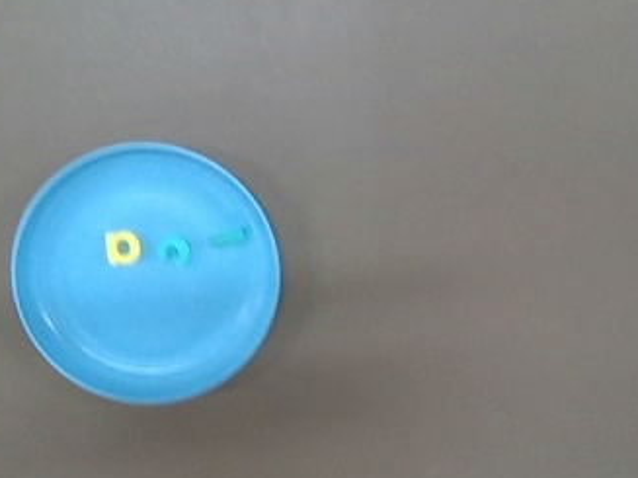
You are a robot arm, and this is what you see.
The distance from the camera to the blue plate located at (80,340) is 57.7 cm.
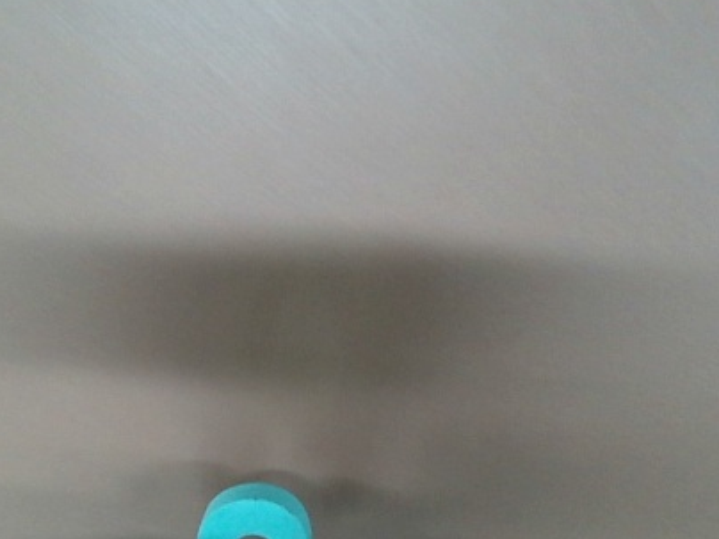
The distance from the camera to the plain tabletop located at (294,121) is 14.8 cm.
